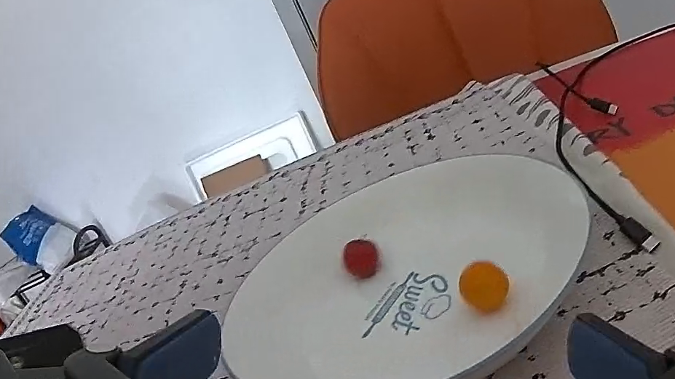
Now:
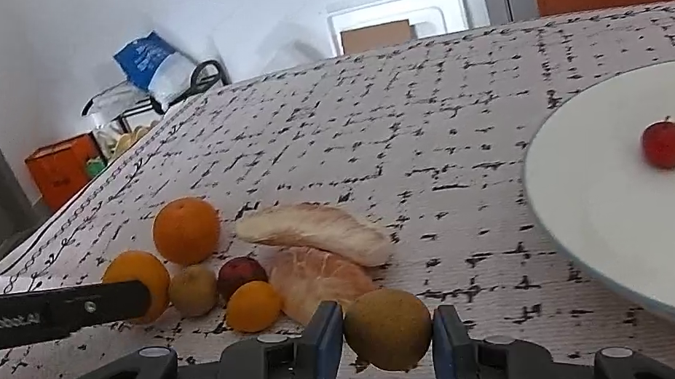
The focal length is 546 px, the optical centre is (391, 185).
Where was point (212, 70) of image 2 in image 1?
[93, 235]
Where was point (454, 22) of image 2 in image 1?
[302, 149]
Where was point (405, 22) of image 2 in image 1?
[258, 158]
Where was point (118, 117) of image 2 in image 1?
[16, 293]
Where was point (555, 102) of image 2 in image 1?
hidden
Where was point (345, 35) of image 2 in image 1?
[205, 180]
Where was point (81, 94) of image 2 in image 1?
out of view
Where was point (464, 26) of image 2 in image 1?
[313, 150]
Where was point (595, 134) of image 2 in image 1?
[300, 267]
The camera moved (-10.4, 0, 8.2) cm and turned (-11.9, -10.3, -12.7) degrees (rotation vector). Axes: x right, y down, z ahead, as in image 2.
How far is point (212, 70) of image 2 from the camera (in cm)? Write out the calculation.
In image 1: (93, 235)
Lens distortion: too large to triangulate
Depth ≈ 198.1 cm
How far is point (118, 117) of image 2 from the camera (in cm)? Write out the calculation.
In image 1: (16, 293)
Lens distortion: too large to triangulate
Depth ≈ 195.4 cm
